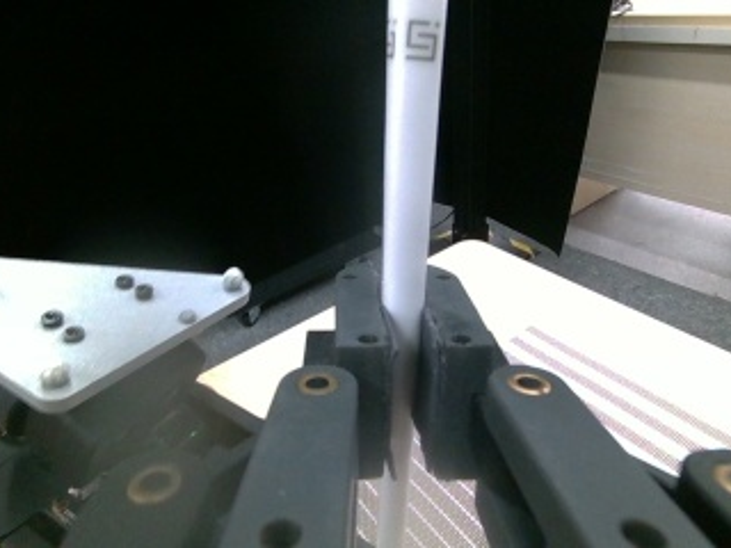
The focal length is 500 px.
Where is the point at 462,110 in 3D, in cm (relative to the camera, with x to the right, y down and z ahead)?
(29.3, -49.7, 151.6)

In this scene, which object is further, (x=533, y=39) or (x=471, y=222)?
(x=471, y=222)

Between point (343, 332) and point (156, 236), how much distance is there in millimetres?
1331

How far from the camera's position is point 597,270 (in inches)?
66.06

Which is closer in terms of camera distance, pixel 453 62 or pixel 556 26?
pixel 556 26

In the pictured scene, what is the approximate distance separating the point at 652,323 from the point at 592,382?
4.07 inches

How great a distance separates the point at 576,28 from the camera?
3.802ft

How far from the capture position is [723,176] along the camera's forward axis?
1370mm

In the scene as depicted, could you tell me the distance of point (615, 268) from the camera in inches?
65.88

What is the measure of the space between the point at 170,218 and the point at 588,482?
1.361 meters

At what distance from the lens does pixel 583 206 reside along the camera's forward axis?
203.0cm

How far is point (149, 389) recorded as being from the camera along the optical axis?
15.7 cm

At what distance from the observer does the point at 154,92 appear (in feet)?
3.701

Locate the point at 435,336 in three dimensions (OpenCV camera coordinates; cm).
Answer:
(1.1, 1.0, 8.0)

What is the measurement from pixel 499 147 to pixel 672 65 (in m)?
0.482

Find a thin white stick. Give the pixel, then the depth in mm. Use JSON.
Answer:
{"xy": [412, 172], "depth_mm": 78}

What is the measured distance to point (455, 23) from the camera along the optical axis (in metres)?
1.393

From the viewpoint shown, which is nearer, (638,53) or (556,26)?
(556,26)
